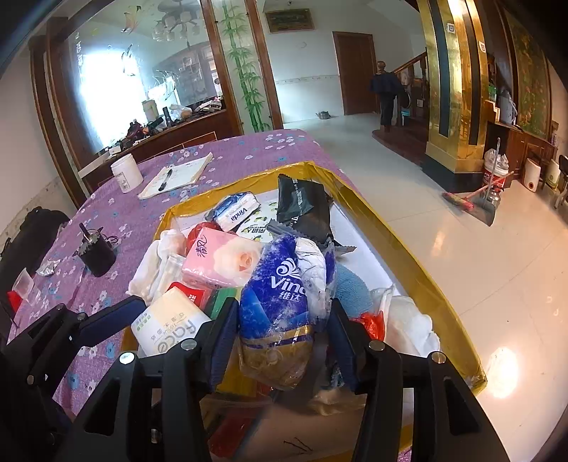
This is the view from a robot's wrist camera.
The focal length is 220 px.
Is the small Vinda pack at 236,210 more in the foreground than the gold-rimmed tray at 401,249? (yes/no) No.
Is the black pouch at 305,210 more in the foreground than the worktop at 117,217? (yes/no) Yes.
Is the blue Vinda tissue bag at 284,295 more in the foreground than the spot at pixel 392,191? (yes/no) Yes.
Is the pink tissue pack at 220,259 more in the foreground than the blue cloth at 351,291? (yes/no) No.
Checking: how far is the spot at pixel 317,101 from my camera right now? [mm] 3835 millimeters.
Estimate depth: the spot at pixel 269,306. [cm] 11.0 centimeters.
